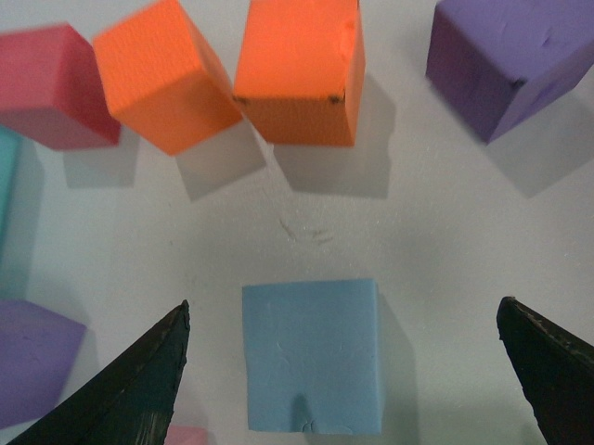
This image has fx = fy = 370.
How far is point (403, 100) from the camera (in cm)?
23.7
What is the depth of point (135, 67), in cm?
21.0
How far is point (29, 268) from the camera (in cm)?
28.6
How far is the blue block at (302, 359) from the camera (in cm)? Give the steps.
Physical size ≈ 5.6 cm
Edge pixels: (246, 363), (379, 355)
Size in pixels = √((379 - 246)² + (363 - 355)²) = 133 px
Distance = focal length × physical size / size in pixels = 370 × 5.6 / 133 = 15.6 cm
